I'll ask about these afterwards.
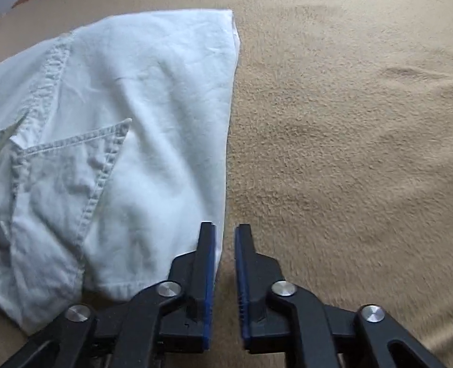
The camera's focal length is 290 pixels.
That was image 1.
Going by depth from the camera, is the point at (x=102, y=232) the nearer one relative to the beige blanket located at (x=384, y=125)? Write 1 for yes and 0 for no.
1
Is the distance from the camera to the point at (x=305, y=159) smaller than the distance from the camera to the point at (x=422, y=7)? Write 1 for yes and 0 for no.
1
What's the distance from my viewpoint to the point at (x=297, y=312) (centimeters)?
7.0 cm from the camera.
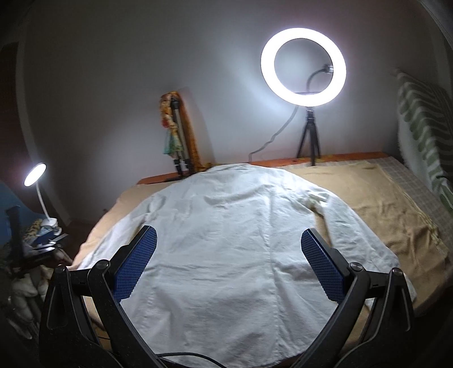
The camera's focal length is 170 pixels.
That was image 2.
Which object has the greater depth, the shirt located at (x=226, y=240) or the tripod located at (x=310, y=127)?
The tripod is further.
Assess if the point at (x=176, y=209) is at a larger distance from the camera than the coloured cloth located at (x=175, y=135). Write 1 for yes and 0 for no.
0
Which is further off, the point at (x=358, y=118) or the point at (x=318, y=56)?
I think the point at (x=358, y=118).
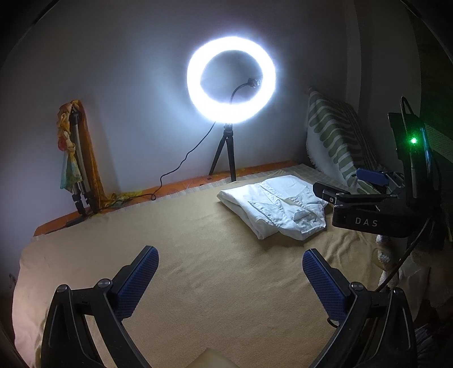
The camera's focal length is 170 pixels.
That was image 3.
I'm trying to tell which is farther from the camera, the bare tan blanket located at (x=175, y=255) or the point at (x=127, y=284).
The bare tan blanket located at (x=175, y=255).
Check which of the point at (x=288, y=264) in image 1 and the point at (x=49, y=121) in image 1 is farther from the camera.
The point at (x=49, y=121) in image 1 is more distant.
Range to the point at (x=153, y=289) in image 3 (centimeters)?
I'd say 24.3 cm.
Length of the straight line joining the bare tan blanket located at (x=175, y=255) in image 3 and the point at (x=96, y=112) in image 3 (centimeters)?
It comes to 44.3 cm.
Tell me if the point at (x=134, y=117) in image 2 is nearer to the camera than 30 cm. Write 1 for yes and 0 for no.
0
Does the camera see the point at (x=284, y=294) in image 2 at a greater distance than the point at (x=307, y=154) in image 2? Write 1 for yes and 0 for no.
0
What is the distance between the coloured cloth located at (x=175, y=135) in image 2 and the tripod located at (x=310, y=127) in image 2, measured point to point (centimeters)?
The distance is about 48.1 cm.
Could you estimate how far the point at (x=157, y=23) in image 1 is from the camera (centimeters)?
I'd say 18.0 cm.
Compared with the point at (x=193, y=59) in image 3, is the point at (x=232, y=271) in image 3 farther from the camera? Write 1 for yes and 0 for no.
0
